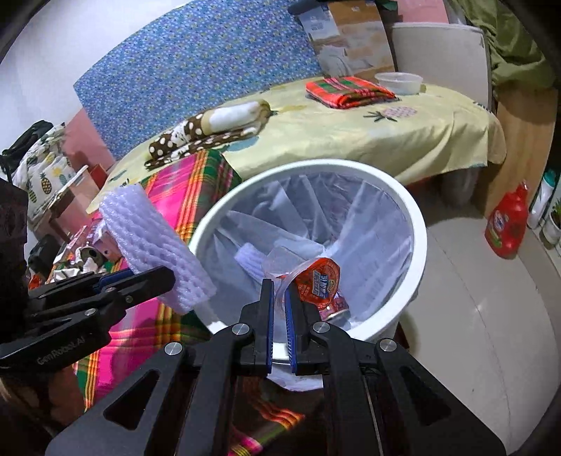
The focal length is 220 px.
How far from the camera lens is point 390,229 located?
0.213 meters

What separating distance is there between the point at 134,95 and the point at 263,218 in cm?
145.5

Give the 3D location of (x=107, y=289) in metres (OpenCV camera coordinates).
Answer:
(-0.098, 0.033, 0.097)

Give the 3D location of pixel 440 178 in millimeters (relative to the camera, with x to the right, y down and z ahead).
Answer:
(712, -233, 704)

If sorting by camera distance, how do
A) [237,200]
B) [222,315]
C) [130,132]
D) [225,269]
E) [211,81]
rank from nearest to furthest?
[222,315] → [225,269] → [237,200] → [211,81] → [130,132]

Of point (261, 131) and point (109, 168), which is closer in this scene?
point (261, 131)

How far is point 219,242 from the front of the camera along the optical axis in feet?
0.843

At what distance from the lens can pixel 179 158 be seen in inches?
28.66

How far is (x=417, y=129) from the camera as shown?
17.23 inches

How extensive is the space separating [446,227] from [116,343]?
0.993 meters

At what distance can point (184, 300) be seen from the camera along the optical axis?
13.5cm

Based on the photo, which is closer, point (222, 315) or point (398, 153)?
point (222, 315)

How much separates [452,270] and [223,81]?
1510 mm

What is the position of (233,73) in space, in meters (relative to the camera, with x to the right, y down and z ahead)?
(-0.245, -0.979, 1.053)

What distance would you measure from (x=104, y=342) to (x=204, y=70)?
56.99 inches

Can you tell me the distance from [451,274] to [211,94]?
5.027 feet

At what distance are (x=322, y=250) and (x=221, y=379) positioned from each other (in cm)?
31.4

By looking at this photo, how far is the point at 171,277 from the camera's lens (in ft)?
0.437

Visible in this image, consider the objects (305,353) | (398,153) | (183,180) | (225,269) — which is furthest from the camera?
(398,153)

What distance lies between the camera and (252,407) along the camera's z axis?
0.184 metres

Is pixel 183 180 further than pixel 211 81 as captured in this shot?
No

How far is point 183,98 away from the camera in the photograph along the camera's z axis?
43.55 inches

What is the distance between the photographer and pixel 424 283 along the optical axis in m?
0.561
